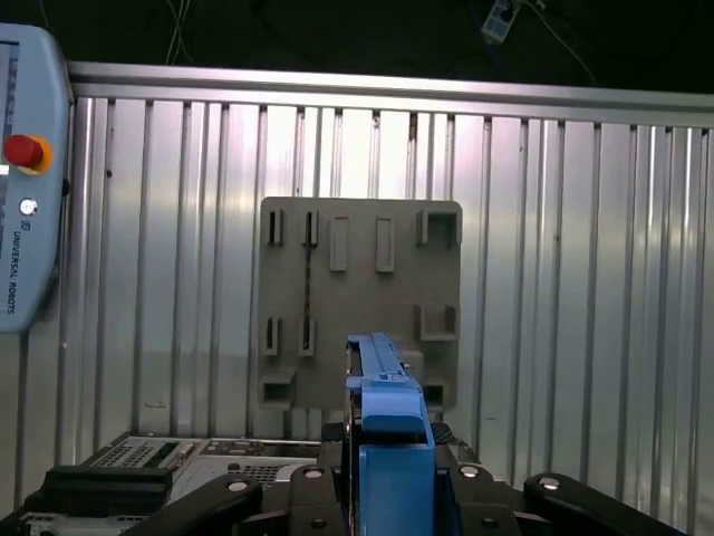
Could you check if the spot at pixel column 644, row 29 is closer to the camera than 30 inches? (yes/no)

No

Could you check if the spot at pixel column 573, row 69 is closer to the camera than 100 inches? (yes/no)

Yes

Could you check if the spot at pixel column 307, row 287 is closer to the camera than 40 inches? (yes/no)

Yes

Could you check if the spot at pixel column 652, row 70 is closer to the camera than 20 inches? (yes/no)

No

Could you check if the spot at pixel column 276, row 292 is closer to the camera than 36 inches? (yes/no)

Yes

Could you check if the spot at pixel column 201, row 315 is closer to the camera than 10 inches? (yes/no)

No

